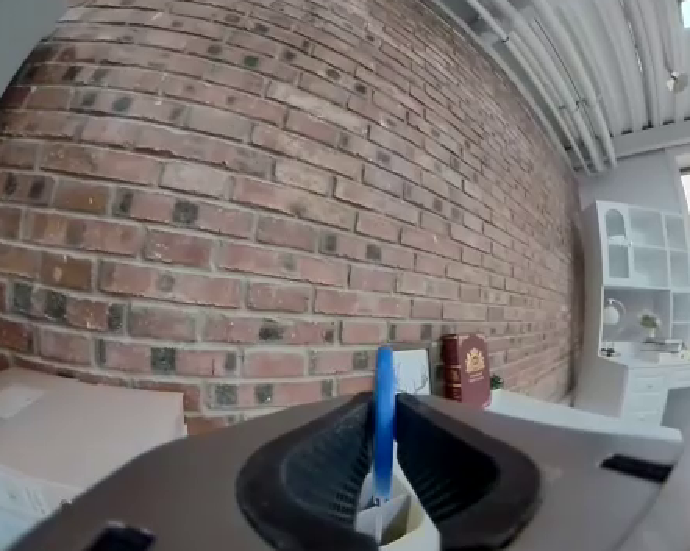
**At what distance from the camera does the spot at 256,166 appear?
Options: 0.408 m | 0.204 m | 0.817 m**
0.408 m

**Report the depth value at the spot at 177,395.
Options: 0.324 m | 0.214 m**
0.324 m

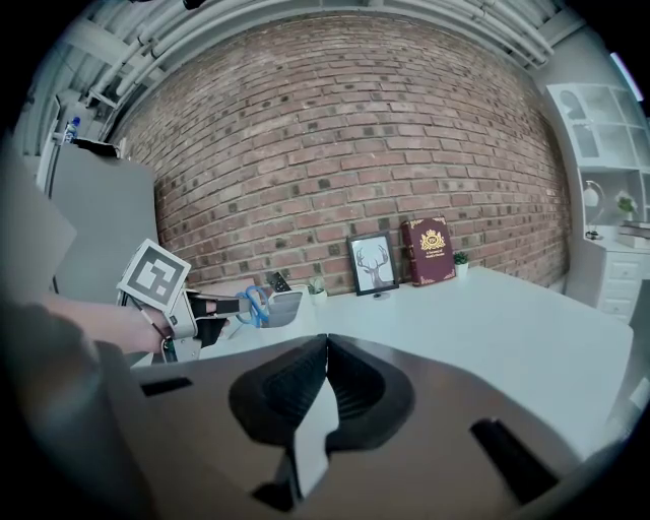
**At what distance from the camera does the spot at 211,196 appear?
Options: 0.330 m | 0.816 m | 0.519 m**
0.519 m

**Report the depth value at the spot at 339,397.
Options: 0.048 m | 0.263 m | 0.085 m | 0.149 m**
0.085 m

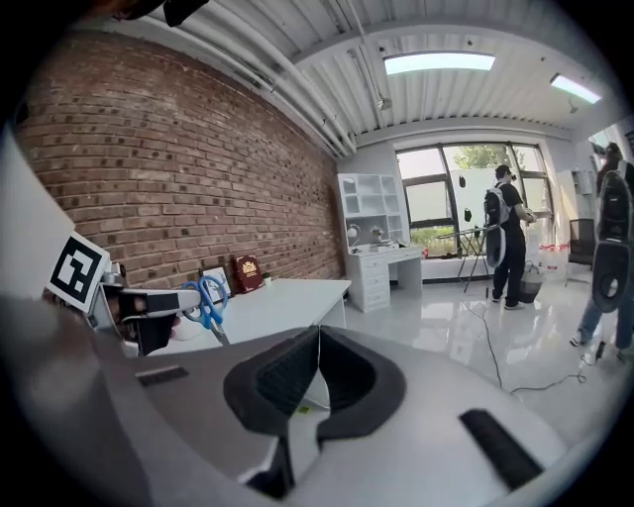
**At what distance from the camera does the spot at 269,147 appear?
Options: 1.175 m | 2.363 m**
1.175 m

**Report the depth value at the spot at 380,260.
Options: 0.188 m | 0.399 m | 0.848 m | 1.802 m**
1.802 m

